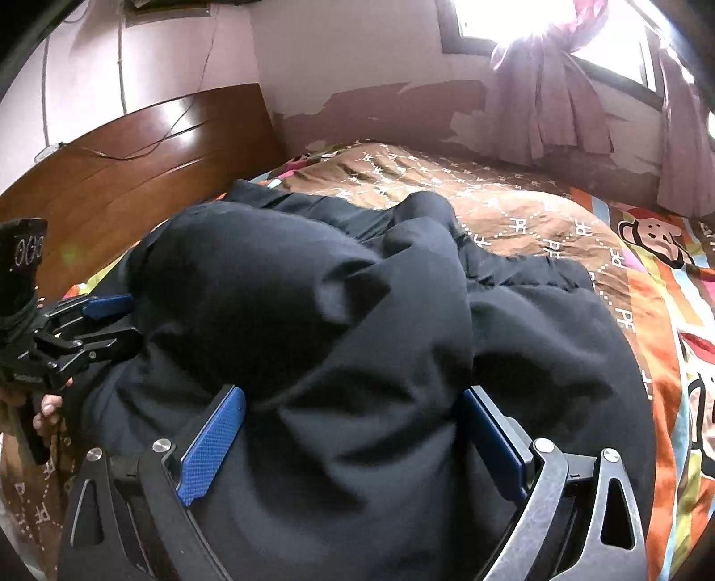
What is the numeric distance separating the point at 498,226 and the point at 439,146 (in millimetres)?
745

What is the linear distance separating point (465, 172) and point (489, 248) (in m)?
0.50

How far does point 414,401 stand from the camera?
92mm

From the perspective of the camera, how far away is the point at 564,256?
0.902ft

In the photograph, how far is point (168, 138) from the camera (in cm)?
68.2

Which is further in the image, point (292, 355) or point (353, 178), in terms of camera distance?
point (353, 178)

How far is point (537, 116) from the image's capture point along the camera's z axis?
544 millimetres

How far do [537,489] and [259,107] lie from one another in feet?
4.75

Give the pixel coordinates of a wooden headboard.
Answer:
(134,170)

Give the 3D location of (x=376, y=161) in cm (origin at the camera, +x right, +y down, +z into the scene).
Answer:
(6.4, -41.7, 68.4)

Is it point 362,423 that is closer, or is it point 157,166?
point 362,423

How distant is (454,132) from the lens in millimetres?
813

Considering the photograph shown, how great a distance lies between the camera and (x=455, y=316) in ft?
0.34

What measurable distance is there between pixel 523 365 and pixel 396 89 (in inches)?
44.32

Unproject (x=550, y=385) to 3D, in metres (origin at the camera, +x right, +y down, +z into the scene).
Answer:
(0.087, 0.033, 0.094)

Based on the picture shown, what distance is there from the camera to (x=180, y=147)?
0.74 meters

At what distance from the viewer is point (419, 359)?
0.310ft

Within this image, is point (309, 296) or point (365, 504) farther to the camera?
point (309, 296)
